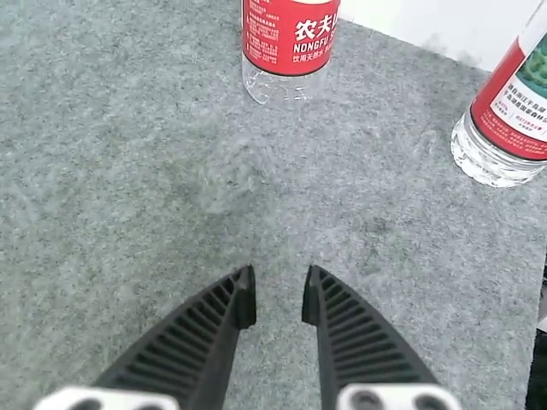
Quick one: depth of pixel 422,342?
23.5 cm

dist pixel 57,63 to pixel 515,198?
37.5 cm

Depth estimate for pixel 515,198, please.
28.7 cm

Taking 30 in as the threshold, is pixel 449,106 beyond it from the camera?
no

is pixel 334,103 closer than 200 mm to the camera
no

